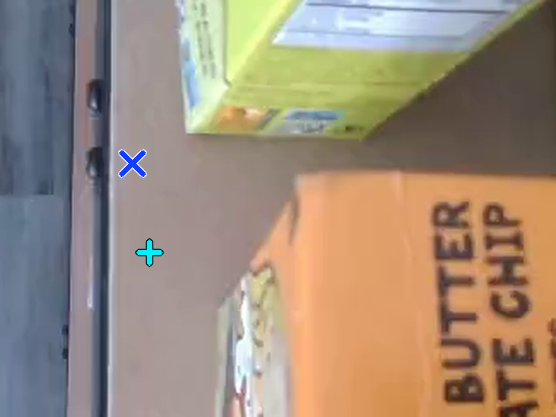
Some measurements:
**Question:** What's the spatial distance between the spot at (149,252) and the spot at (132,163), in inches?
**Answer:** about 0.9 inches

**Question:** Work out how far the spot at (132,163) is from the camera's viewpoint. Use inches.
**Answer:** about 10.5 inches

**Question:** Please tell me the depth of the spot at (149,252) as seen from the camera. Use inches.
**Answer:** about 10.3 inches

